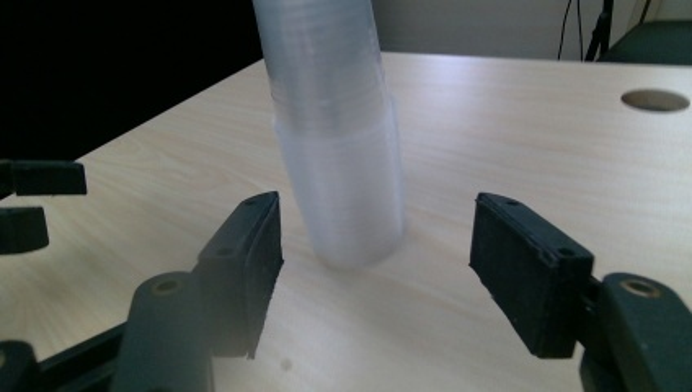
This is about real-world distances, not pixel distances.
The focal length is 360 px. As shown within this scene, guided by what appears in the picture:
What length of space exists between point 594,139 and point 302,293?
10.70 inches

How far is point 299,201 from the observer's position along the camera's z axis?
0.215 meters

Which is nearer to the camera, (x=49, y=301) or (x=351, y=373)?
(x=351, y=373)

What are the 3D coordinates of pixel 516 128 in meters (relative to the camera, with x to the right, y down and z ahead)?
(0.160, -0.063, 0.330)

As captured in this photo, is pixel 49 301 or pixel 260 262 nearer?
pixel 260 262

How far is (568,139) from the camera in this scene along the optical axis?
304mm

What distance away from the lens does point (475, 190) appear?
0.897ft

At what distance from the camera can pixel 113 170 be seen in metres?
0.399

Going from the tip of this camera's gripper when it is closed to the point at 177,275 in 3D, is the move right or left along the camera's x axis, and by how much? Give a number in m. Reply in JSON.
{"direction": "left", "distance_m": 0.041}

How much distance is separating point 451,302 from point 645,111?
27.4cm

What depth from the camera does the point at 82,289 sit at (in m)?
0.261

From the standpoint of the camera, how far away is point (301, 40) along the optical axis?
0.497 feet

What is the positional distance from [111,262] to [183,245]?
2.29 inches

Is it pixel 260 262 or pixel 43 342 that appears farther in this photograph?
pixel 43 342

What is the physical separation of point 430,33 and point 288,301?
1684mm

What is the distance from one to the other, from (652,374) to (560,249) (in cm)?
2.7

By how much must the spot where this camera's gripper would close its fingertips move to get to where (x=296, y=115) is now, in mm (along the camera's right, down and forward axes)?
(-33, -46, 61)

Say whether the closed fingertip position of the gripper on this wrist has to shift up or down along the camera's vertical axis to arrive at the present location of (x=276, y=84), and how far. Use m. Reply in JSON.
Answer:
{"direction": "up", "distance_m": 0.061}

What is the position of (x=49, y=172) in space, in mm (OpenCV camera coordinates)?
(-195, -15, 233)

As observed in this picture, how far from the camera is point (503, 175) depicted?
0.282m

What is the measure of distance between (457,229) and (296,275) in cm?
11.5

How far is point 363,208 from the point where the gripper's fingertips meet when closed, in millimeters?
92

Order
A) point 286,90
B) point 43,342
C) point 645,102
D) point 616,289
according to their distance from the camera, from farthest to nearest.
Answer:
1. point 645,102
2. point 43,342
3. point 286,90
4. point 616,289

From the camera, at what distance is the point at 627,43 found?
0.978 m

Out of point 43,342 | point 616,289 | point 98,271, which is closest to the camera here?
point 616,289

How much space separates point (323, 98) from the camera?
0.165m

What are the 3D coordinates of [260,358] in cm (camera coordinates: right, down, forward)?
(-4.7, 9.0, 19.6)
